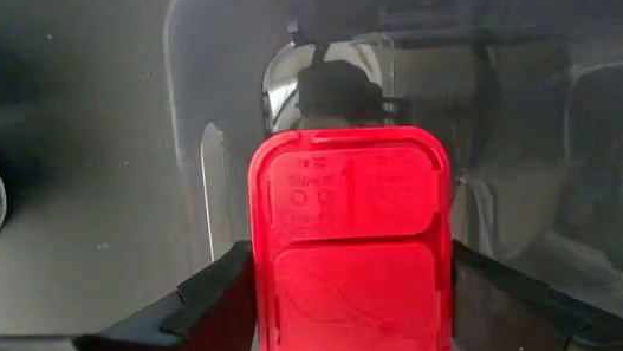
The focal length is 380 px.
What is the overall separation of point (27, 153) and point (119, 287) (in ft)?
0.260

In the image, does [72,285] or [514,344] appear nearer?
[514,344]

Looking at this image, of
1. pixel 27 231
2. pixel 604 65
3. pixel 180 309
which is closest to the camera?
pixel 180 309

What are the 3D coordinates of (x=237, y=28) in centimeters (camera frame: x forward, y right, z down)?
(17.1, -3.3, -6.4)

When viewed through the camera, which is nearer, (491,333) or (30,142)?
(491,333)

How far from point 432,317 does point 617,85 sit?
0.483ft

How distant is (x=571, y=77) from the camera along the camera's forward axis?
0.546ft

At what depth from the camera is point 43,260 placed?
0.631 feet

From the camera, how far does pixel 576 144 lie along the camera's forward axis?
0.564 feet

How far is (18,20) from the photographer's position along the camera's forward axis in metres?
0.174

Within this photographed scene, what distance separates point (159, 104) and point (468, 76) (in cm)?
13.9

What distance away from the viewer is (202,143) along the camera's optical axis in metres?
0.180

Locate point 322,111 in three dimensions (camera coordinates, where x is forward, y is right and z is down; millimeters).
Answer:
(174, 5, -29)

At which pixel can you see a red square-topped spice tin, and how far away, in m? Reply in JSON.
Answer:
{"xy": [350, 267], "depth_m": 0.090}

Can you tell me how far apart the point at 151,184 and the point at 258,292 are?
0.115 meters

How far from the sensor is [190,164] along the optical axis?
0.596 ft

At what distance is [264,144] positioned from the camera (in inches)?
3.54

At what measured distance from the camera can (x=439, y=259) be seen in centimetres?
9.0
